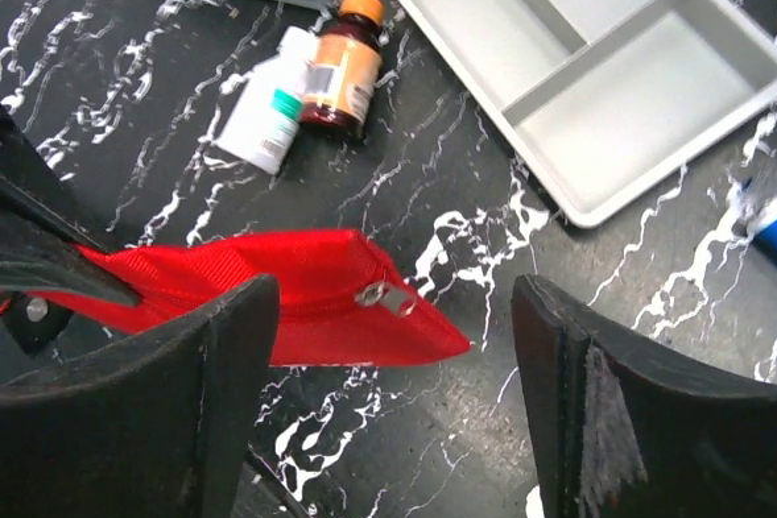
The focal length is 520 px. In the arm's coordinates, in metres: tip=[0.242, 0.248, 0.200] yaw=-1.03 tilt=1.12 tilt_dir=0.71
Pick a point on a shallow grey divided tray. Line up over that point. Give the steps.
Shallow grey divided tray: pixel (608, 59)
Where the gripper would land: (497, 311)
Gap right in the image ≈ 0.077 m
Gap up in the image ≈ 0.158 m
Image right, in the arm's axes = (cos(yaw), sin(yaw)) = (cos(-1.03), sin(-1.03)) = (0.515, -0.857)
Image up, in the arm's axes = (-sin(yaw), cos(yaw)) = (0.857, 0.515)
Move = gap right × image right + gap up × image up = 0.077 × (0.515, -0.857) + 0.158 × (0.857, 0.515) = (0.175, 0.015) m
New position = tip + move = (0.242, 0.248) + (0.175, 0.015) = (0.417, 0.263) m
Length of the move = √(0.175² + 0.015²) = 0.176 m
Already lined up (within 0.02 m)? 0.176 ≥ 0.02, so no
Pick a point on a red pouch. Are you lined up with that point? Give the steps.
Red pouch: pixel (350, 311)
Where the gripper would land: (497, 311)
Gap right in the image ≈ -0.031 m
Gap up in the image ≈ -0.006 m
Image right, in the arm's axes = (cos(yaw), sin(yaw)) = (cos(-1.03), sin(-1.03)) = (0.515, -0.857)
Image up, in the arm's axes = (-sin(yaw), cos(yaw)) = (0.857, 0.515)
Move = gap right × image right + gap up × image up = -0.031 × (0.515, -0.857) + (-0.006) × (0.857, 0.515) = (-0.021, 0.023) m
New position = tip + move = (0.242, 0.248) + (-0.021, 0.023) = (0.221, 0.271) m
Length of the move = √((-0.021)² + 0.023²) = 0.031 m
Lined up (within 0.02 m)? 0.031 ≥ 0.02, so no
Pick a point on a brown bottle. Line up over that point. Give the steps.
Brown bottle: pixel (347, 61)
Where the gripper would land: (497, 311)
Gap right in the image ≈ -0.086 m
Gap up in the image ≈ 0.161 m
Image right, in the arm's axes = (cos(yaw), sin(yaw)) = (cos(-1.03), sin(-1.03)) = (0.515, -0.857)
Image up, in the arm's axes = (-sin(yaw), cos(yaw)) = (0.857, 0.515)
Move = gap right × image right + gap up × image up = -0.086 × (0.515, -0.857) + 0.161 × (0.857, 0.515) = (0.094, 0.157) m
New position = tip + move = (0.242, 0.248) + (0.094, 0.157) = (0.336, 0.405) m
Length of the move = √(0.094² + 0.157²) = 0.183 m
Already lined up (within 0.02 m)? 0.183 ≥ 0.02, so no
